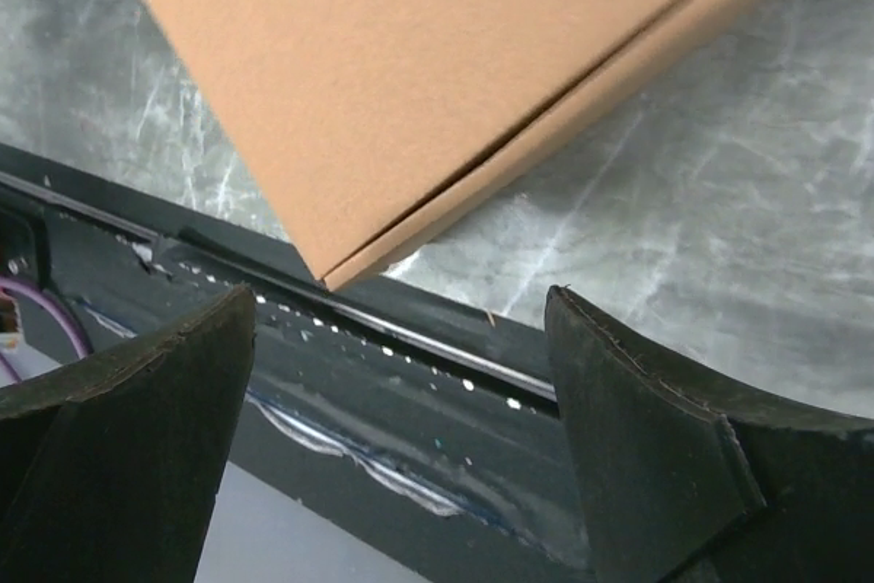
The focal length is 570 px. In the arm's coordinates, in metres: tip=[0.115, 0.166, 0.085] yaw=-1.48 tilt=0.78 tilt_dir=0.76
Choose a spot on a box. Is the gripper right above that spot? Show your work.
Box: pixel (394, 44)
Where the gripper would land: (520, 227)
Offset right in the picture ≈ -0.013 m
Offset up in the picture ≈ 0.064 m
Picture right, in the arm's axes = (cos(yaw), sin(yaw)) = (cos(-1.48), sin(-1.48)) = (0.091, -0.996)
Picture up, in the arm's axes = (-sin(yaw), cos(yaw)) = (0.996, 0.091)
Move = offset right * picture right + offset up * picture up = -0.013 * (0.091, -0.996) + 0.064 * (0.996, 0.091) = (0.063, 0.019) m
Target = tip + move = (0.115, 0.166) + (0.063, 0.019) = (0.178, 0.185) m
Length of the move = sqrt(0.063^2 + 0.019^2) = 0.066 m
Lined up (within 0.02 m)? 0.066 >= 0.02, so no
